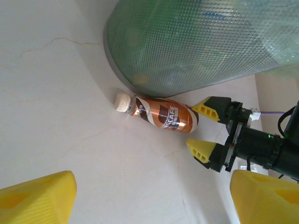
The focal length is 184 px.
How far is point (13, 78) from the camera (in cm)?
24.7
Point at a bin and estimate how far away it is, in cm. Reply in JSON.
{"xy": [196, 42], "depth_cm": 20.6}
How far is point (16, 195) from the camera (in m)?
0.072
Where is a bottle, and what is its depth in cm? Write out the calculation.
Location: (161, 113)
Opposite edges: (114, 102), (198, 121)
Size in pixels = sqrt((198 - 114)^2 + (121 - 102)^2) = 86 px
Physical size ≈ 16.5 cm
Distance from the camera = focal length * physical size / size in pixels = 184 * 16.5 / 86 = 35.3 cm
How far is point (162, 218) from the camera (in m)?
0.348
